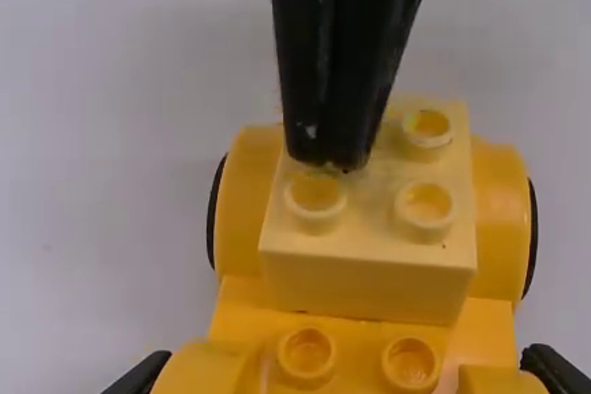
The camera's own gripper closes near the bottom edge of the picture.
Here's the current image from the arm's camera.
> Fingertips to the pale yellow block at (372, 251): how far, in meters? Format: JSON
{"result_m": 0.030}
